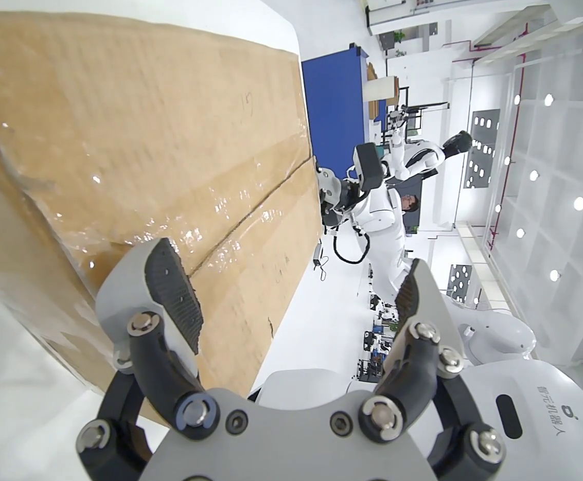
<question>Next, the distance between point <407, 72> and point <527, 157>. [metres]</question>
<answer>Around 4.647 metres</answer>
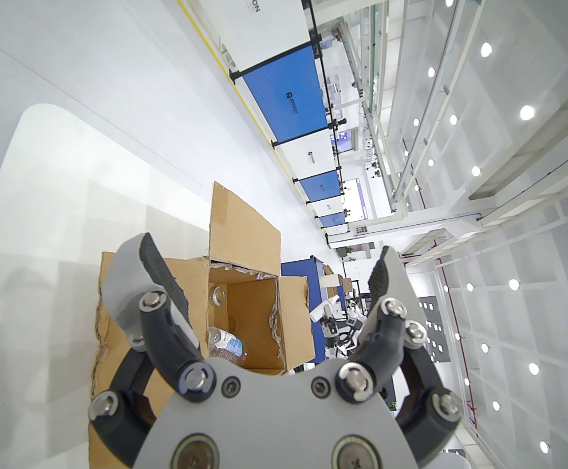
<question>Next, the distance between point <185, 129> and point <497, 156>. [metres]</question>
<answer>Around 5.354 metres</answer>
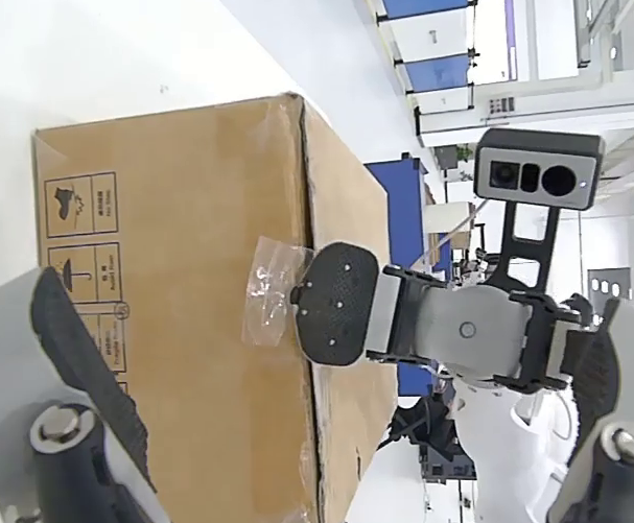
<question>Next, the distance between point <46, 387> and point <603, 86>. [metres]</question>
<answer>Around 8.124 metres</answer>
